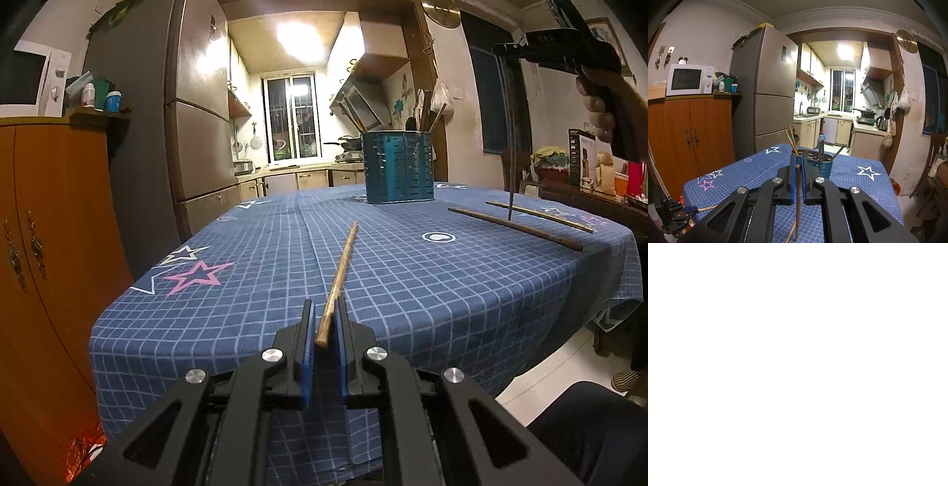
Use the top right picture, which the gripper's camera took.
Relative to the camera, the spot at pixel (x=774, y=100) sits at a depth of 3.4 ft.
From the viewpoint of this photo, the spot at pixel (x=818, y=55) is 8.0 ft away.
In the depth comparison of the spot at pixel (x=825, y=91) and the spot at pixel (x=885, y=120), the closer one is the spot at pixel (x=885, y=120).
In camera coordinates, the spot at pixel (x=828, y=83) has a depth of 10.7 ft.
